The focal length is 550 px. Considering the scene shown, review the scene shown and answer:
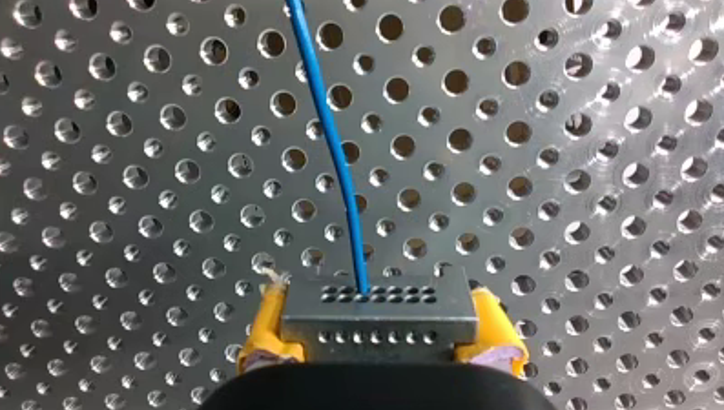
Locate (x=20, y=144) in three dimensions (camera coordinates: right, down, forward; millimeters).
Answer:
(-126, -22, 207)

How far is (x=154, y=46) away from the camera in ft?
0.626

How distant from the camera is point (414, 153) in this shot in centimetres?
19.7

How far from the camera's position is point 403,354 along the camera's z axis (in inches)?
4.61

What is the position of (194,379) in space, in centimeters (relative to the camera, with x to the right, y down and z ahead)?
(-7.3, 7.6, 23.7)

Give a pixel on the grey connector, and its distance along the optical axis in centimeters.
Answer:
[376, 305], 11.9 centimeters

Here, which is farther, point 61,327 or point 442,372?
point 61,327

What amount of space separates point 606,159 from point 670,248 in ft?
0.144

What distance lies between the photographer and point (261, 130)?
0.657 feet

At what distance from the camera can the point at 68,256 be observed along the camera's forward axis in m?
0.221

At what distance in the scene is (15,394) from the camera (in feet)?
0.809

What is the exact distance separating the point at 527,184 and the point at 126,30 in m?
0.150

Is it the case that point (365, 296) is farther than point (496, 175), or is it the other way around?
point (496, 175)

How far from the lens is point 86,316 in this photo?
230 mm

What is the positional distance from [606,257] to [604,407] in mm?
69

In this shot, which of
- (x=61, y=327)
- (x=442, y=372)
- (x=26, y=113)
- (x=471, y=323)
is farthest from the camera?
(x=61, y=327)

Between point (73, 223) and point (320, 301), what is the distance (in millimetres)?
139

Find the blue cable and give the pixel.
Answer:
[334, 144]

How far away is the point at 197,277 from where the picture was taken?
220 millimetres
